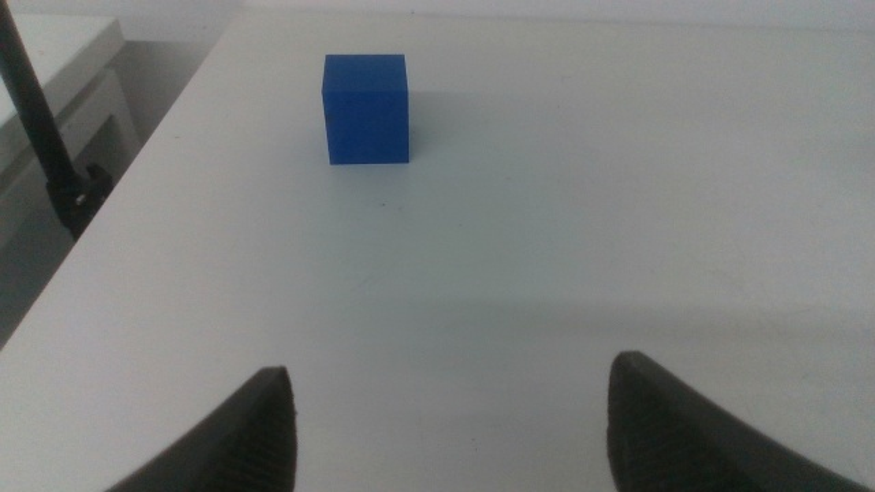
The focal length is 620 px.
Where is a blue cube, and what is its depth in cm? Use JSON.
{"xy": [365, 77], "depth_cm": 37.5}
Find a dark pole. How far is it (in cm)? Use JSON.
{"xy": [77, 193], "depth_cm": 45.5}
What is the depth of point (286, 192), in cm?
37.1
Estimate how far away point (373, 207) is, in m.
0.360
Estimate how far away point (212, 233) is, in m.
0.339
